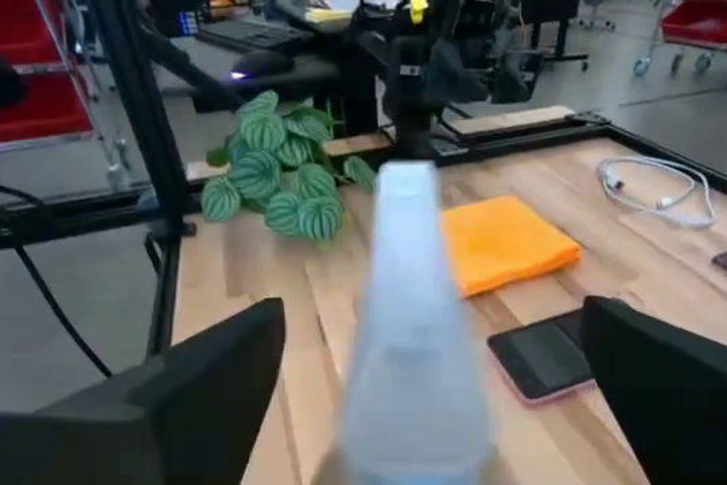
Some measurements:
distance, fingertips to the phone located at (536,349)	315 mm
tool tip to the orange fabric located at (509,248)	407 mm
